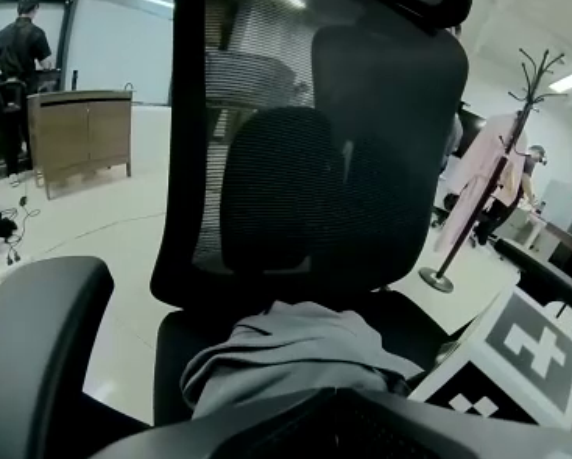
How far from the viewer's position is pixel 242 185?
27.8cm

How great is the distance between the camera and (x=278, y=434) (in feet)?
0.20

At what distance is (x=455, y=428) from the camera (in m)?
0.04

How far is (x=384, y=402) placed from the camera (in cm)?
7.1

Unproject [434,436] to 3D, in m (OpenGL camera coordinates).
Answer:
(0.043, -0.062, -0.045)

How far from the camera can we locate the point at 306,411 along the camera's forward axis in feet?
0.24

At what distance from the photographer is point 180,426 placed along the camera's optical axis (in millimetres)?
60

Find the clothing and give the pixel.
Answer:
[284, 345]

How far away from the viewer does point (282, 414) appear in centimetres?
6.7

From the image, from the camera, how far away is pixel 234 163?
0.27m

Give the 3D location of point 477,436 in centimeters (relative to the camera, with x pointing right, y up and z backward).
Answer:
(5.5, -6.0, -3.8)
